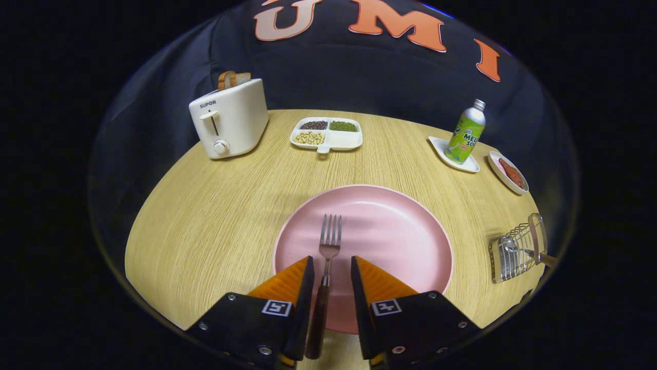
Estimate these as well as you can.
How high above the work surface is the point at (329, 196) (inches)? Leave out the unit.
1.0
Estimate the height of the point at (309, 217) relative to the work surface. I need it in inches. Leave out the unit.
0.6
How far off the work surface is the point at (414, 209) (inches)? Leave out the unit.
0.8
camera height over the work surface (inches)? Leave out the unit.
7.6
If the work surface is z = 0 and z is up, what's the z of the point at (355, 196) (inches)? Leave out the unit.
0.6
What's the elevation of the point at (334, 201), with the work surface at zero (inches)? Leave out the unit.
0.6
